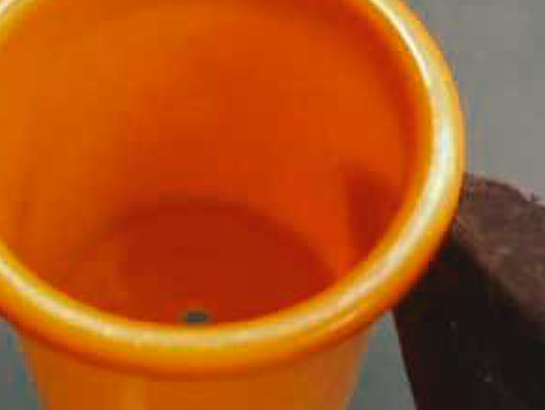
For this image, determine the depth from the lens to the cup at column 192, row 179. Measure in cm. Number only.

16.2

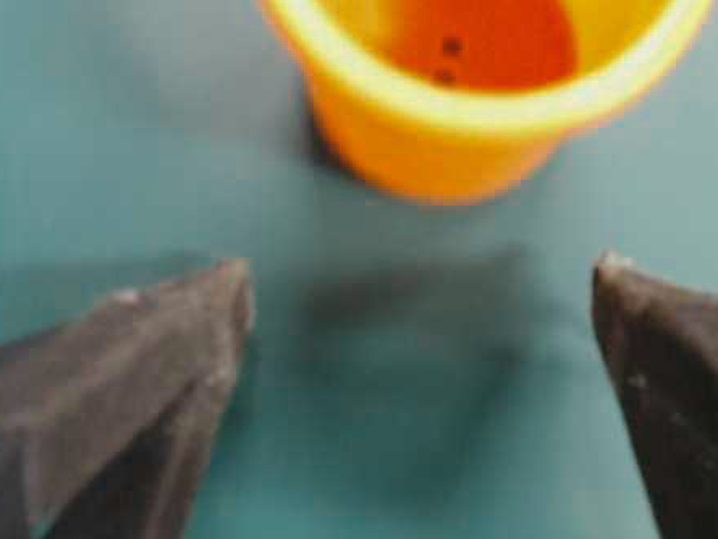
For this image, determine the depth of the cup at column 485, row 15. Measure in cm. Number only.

17.9

